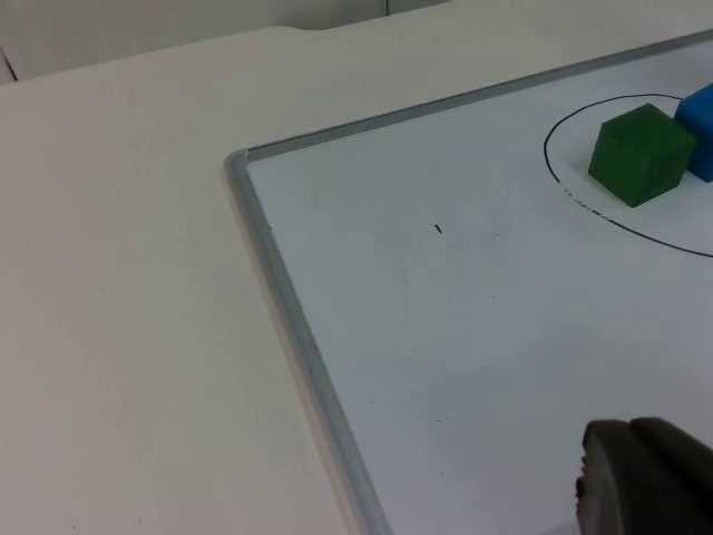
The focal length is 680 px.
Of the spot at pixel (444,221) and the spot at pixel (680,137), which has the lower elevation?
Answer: The spot at pixel (444,221)
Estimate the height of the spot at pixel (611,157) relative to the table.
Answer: 3.5 cm
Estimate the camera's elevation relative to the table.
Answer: 37.7 cm
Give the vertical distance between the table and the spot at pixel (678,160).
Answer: 3.9 cm
